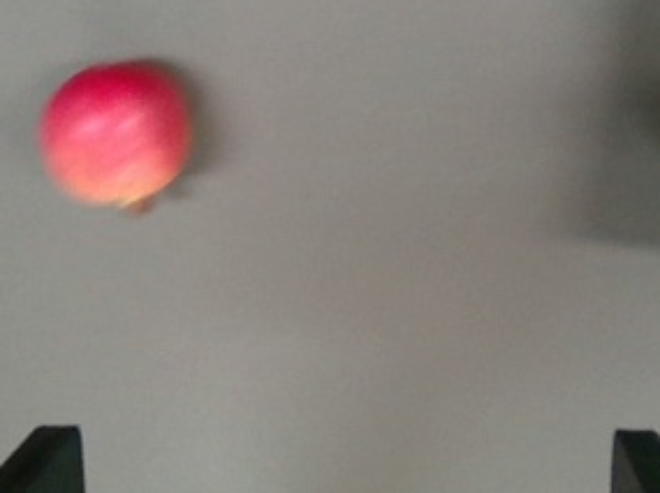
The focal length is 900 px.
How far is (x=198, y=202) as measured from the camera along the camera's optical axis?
56.6 centimetres

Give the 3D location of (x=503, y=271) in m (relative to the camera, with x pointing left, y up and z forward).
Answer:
(-0.109, -0.015, 0.562)

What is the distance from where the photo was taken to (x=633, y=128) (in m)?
0.512

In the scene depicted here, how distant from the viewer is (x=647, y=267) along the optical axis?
1.804 feet

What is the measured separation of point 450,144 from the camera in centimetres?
52.9

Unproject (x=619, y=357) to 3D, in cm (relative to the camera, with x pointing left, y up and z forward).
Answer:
(-18.8, -7.1, 57.9)

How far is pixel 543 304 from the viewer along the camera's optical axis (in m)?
0.569

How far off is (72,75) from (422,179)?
0.714 feet

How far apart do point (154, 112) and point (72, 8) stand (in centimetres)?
9.4

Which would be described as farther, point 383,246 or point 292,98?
point 383,246

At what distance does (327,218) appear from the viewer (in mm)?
560

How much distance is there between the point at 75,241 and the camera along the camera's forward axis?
1.930ft

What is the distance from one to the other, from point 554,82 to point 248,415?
0.997 ft

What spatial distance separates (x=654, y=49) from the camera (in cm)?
49.0

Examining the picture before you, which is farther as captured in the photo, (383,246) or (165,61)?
(383,246)

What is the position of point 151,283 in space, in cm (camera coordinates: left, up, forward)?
(11.3, -2.2, 59.5)

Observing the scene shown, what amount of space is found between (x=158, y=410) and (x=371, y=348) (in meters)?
0.155

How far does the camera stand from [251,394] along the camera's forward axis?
0.623 m

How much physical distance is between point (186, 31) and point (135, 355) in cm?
22.5

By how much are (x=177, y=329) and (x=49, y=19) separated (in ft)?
0.700
